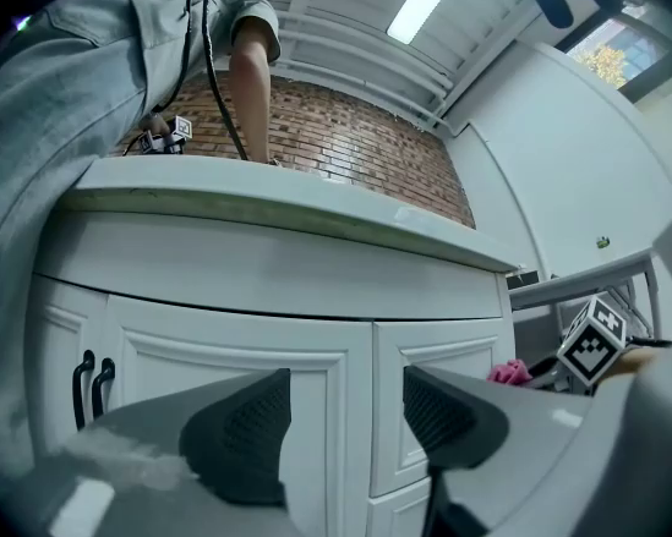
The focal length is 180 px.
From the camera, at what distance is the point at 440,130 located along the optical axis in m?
1.618

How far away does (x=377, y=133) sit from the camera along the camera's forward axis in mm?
1176

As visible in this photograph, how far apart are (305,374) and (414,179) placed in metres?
1.337

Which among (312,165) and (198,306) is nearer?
(198,306)

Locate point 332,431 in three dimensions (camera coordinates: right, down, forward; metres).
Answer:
(-0.005, 0.161, 0.146)

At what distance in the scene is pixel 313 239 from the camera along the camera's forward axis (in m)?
0.199

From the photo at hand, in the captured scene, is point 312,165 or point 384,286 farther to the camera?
point 312,165

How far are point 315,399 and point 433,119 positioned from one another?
245.4 centimetres

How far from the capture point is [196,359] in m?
0.133

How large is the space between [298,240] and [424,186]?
1.280 m

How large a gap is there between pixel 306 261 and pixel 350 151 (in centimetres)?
109.5

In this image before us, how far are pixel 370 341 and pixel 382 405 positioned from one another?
73 millimetres

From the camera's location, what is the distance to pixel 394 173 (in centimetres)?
108.5

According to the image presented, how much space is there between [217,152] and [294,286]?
980mm

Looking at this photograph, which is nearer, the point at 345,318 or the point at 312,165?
the point at 345,318

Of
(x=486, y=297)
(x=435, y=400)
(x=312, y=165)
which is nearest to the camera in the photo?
(x=435, y=400)

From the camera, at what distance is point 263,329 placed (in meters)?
0.158

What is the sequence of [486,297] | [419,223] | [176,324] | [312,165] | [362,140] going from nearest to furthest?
1. [176,324]
2. [419,223]
3. [486,297]
4. [312,165]
5. [362,140]

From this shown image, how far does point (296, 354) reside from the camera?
0.524 feet

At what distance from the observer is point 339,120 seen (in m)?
1.091

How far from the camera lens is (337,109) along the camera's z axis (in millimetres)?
1133

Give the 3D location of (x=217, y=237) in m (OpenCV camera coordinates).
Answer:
(-0.119, -0.031, 0.167)

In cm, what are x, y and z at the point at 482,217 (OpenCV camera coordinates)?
(113.8, -40.8, 117.7)
